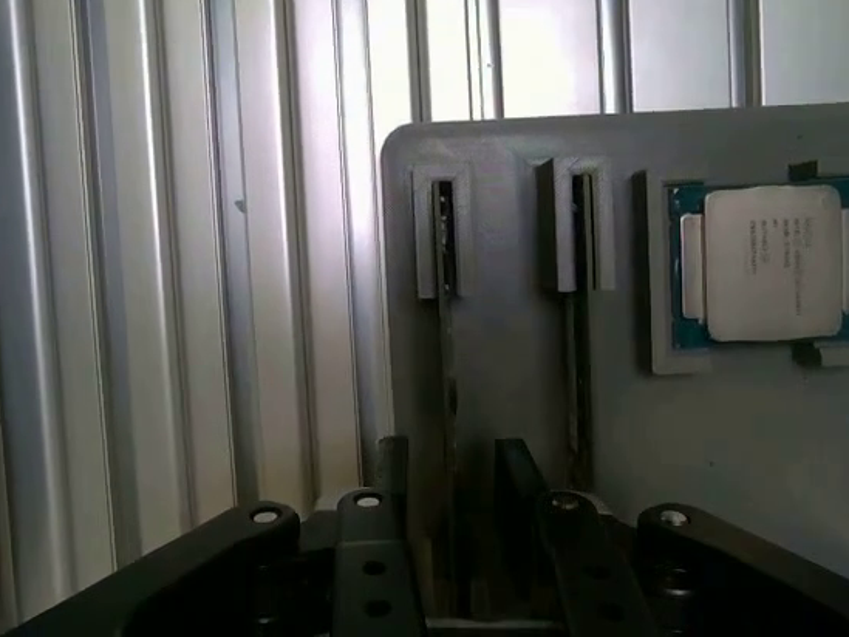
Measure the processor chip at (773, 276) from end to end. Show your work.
Actual size ≈ 4.2 cm
Opposite edges: (773, 186), (773, 340)
Apparent size = 340 − 186 = 154 px
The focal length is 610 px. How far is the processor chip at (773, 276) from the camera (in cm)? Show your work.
Depth = focal length × actual size ÷ apparent size = 610 × 4.2 ÷ 154 = 16.6 cm
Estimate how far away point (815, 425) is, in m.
0.180
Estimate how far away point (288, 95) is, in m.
0.189
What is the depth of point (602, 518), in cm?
10.0
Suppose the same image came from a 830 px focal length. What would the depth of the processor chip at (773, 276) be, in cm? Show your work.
Depth = focal length × actual size ÷ apparent size = 830 × 4.2 ÷ 154 = 22.6 cm
